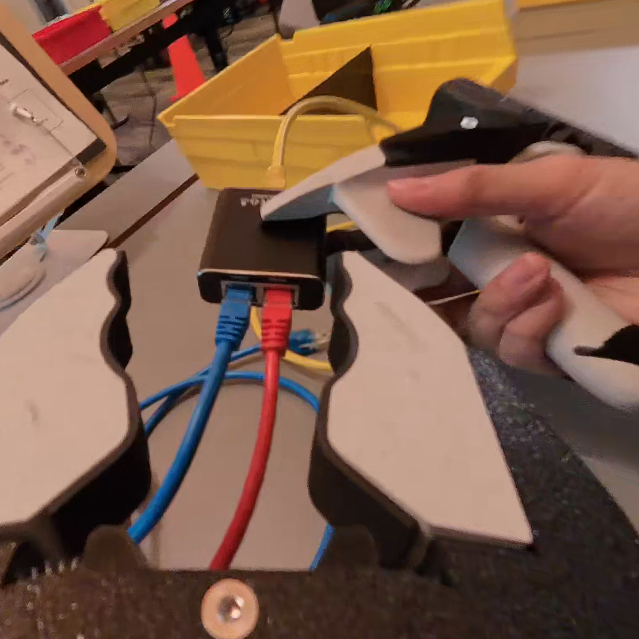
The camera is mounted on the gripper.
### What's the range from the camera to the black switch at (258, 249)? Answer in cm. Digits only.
19.1

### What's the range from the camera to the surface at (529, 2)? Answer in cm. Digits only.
67.3

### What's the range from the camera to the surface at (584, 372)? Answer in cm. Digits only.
18.8

